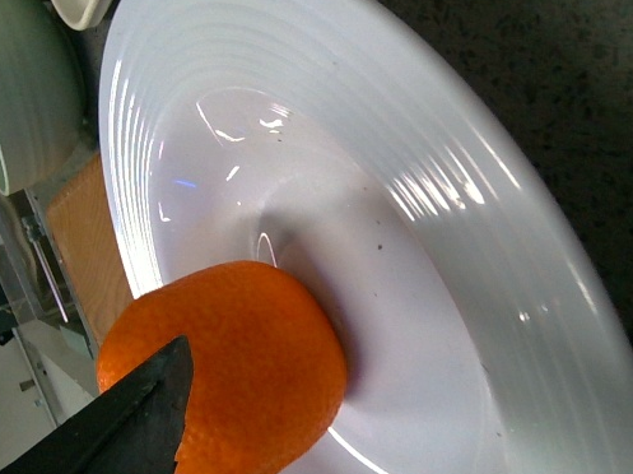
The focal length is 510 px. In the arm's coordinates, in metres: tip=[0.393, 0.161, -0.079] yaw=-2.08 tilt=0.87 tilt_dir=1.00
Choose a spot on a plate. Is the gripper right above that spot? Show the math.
Plate: at (287, 129)
Spot straight below the gripper: (466, 303)
Offset right in the picture: about -0.055 m
Offset up in the picture: about 0.029 m
Picture right, in the arm's axes = (cos(yaw), sin(yaw)) = (cos(-2.08), sin(-2.08)) = (-0.487, -0.873)
Picture up, in the arm's axes = (-sin(yaw), cos(yaw)) = (0.873, -0.487)
Move = offset right * picture right + offset up * picture up = -0.055 * (-0.487, -0.873) + 0.029 * (0.873, -0.487) = (0.052, 0.034) m
New position = tip + move = (0.393, 0.161) + (0.052, 0.034) = (0.445, 0.195) m
Length of the move = sqrt(0.052^2 + 0.034^2) = 0.062 m
Lined up (within 0.02 m)? 0.062 >= 0.02, so no
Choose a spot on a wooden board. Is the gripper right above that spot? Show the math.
Wooden board: at (80, 224)
Spot straight below the gripper: (466, 303)
Offset right in the picture: about -0.374 m
Offset up in the picture: about -0.123 m, after correcting for the viewing angle (in raw pixels, the point is above the landing spot)
Picture right, in the arm's axes = (cos(yaw), sin(yaw)) = (cos(-2.08), sin(-2.08)) = (-0.487, -0.873)
Picture up, in the arm's axes = (-sin(yaw), cos(yaw)) = (0.873, -0.487)
Move = offset right * picture right + offset up * picture up = -0.374 * (-0.487, -0.873) + (-0.123) * (0.873, -0.487) = (0.075, 0.386) m
New position = tip + move = (0.393, 0.161) + (0.075, 0.386) = (0.468, 0.547) m
Length of the move = sqrt(0.075^2 + 0.386^2) = 0.393 m
Lined up (within 0.02 m)? 0.393 >= 0.02, so no
